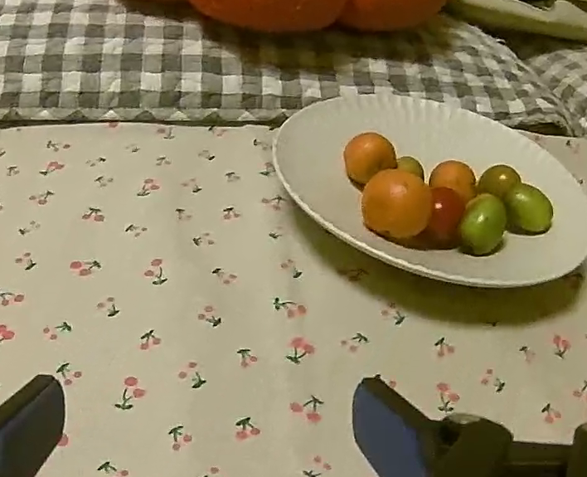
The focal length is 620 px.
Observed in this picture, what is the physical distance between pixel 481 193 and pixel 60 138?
0.994 feet

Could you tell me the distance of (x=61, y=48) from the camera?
446 millimetres

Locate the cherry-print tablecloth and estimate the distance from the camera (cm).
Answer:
(50, 265), 33.1 cm

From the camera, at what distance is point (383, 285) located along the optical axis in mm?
352

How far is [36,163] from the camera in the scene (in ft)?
1.34

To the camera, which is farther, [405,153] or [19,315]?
[405,153]

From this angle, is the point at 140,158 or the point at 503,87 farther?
the point at 503,87

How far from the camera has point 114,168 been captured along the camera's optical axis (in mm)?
410

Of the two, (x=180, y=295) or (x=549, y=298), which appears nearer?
(x=180, y=295)

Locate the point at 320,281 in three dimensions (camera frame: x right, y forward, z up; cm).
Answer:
(1.5, 35.0, -2.4)

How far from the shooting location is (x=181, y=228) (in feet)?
1.20

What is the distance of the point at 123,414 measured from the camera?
26.1cm

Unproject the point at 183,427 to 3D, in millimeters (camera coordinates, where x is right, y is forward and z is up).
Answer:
(-47, 260, -83)

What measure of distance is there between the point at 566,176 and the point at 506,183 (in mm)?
59

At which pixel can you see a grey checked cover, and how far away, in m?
(19, 50), 0.438 m

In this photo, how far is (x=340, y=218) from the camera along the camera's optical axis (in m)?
0.36

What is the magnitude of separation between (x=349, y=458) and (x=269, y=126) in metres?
0.28

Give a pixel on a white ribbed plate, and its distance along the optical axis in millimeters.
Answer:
[300, 158], 393 millimeters

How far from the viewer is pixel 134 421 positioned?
25.9 centimetres
